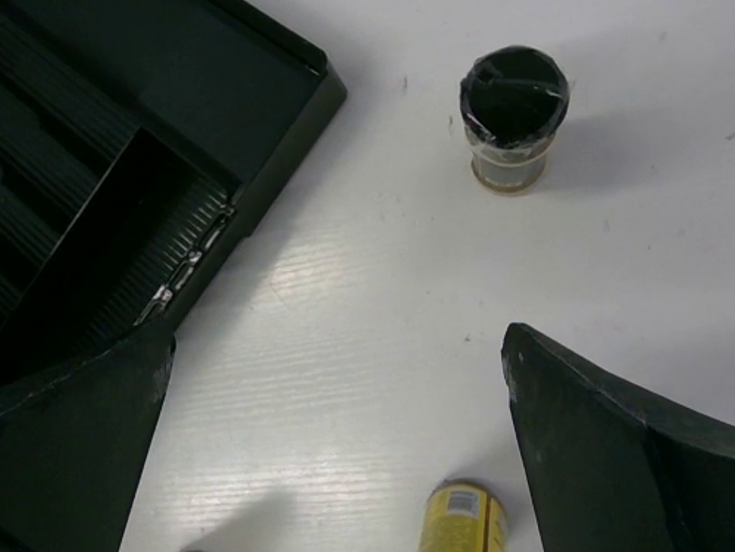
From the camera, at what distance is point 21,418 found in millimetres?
85

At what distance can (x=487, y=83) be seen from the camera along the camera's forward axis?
0.223 metres

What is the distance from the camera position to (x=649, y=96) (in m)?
0.311

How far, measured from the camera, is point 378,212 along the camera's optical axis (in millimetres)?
338

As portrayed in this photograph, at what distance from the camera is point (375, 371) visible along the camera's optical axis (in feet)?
1.095

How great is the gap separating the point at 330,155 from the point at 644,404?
0.277 m

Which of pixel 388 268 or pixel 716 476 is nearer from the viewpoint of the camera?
pixel 716 476

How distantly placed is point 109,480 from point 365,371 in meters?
0.227

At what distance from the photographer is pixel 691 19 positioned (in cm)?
30.9

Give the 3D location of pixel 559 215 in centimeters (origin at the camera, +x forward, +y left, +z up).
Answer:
(31.8, -10.5, 3.3)

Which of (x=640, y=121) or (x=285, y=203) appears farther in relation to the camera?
(x=285, y=203)

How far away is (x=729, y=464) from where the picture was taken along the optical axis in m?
0.061

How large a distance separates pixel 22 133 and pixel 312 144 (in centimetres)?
20.3

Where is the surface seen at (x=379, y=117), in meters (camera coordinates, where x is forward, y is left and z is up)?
(0.340, -0.007, 0.094)

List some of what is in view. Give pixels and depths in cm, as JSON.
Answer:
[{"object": "tray", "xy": [94, 134], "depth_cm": 36.8}, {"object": "black-capped dark bottle", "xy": [513, 119], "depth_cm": 22.1}]

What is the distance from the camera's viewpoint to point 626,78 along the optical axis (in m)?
0.314

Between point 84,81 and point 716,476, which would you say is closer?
point 716,476

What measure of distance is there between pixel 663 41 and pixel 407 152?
0.492 feet
